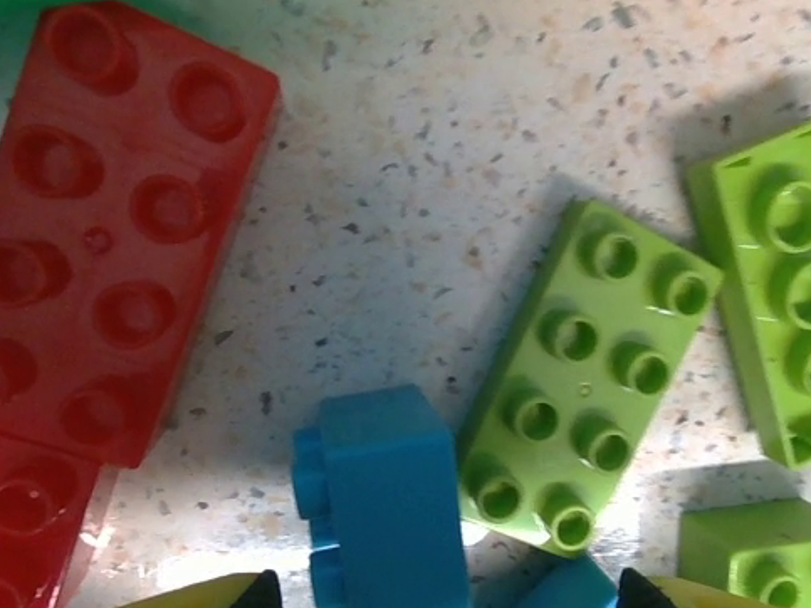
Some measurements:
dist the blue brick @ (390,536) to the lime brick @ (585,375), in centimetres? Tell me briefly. distance from the blue brick @ (390,536) to the lime brick @ (585,375) is roughly 4.9 cm
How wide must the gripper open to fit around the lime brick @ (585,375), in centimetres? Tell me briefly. The breadth of the lime brick @ (585,375) is about 3.3 cm.
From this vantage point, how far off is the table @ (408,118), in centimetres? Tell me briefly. Looking through the camera, the table @ (408,118) is about 11.6 cm away.
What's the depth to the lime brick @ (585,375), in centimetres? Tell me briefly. The camera sees the lime brick @ (585,375) at a depth of 12.2 cm.
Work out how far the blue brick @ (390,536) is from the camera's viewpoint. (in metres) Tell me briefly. From where the picture was taken, the blue brick @ (390,536) is about 0.097 m away.
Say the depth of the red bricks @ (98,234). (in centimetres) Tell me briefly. The red bricks @ (98,234) appears at a camera distance of 9.2 cm.
